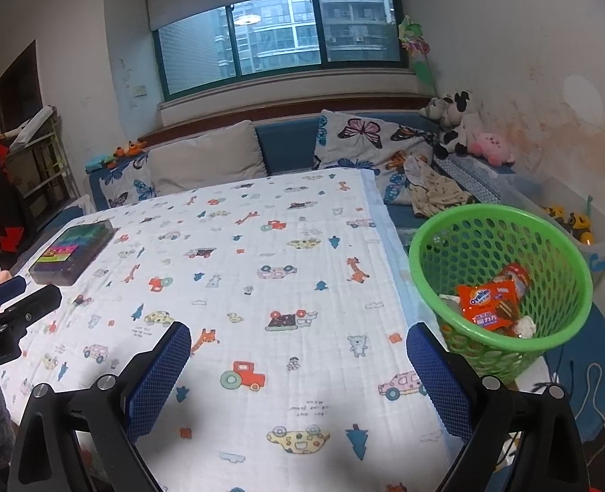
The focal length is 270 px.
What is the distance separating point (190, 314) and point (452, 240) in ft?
1.321

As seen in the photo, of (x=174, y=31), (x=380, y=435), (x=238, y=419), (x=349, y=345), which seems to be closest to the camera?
(x=380, y=435)

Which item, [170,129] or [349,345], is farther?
[170,129]

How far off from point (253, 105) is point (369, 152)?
1.046m

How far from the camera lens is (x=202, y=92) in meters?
1.788

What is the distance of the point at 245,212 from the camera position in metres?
0.539

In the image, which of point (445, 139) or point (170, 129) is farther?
point (170, 129)

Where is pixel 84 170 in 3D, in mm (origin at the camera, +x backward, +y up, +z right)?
(-1474, 569, -1615)

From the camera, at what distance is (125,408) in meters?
0.056

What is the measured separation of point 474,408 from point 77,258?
2.135 feet

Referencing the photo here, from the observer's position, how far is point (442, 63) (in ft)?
4.031

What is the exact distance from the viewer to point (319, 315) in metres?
0.296

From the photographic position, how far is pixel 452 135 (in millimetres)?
1114

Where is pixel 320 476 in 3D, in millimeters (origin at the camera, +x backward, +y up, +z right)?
(-153, -177, 15)

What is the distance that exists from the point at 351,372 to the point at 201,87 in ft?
7.589

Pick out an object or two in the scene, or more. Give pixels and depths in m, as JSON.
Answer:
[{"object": "green basket", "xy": [463, 237], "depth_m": 0.392}, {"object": "orange snack wrapper", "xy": [487, 305], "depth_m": 0.292}]

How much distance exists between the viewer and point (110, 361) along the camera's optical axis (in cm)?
25.5

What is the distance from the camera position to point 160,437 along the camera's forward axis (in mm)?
180
